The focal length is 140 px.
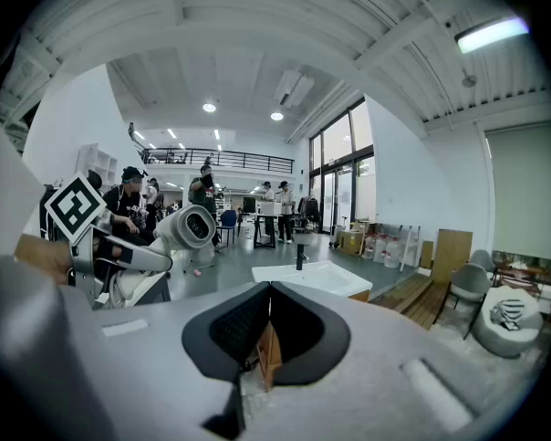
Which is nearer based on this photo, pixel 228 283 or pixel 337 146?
pixel 228 283

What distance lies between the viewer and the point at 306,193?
5.846 meters

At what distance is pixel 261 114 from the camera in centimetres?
512.0

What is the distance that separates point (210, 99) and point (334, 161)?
545.6 cm

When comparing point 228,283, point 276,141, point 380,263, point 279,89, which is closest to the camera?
point 228,283

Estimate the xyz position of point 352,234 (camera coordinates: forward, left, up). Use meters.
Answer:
(2.640, -1.595, -0.293)

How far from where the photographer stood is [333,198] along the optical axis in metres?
4.477

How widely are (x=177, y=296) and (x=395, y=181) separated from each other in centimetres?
392.7

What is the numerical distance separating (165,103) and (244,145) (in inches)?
160.29

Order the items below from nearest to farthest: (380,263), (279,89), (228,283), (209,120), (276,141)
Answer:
(228,283), (380,263), (279,89), (209,120), (276,141)

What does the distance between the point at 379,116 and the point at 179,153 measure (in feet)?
24.708

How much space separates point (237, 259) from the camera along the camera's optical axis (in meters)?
2.132

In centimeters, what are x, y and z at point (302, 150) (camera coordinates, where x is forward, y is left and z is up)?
(585.6, -125.9, 324.3)

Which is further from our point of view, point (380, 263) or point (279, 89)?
point (279, 89)

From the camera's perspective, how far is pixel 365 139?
312.0 cm

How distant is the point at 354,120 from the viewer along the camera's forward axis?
11.105ft

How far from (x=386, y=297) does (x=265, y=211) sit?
251.8 cm

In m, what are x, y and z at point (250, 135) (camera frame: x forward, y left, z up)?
(6.023, 1.227, 4.177)

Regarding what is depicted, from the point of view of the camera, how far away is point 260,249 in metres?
2.793

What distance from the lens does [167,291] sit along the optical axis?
70.9 centimetres

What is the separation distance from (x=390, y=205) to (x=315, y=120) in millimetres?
4370

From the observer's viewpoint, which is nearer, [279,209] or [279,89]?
[279,209]

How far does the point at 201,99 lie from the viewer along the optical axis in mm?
3949
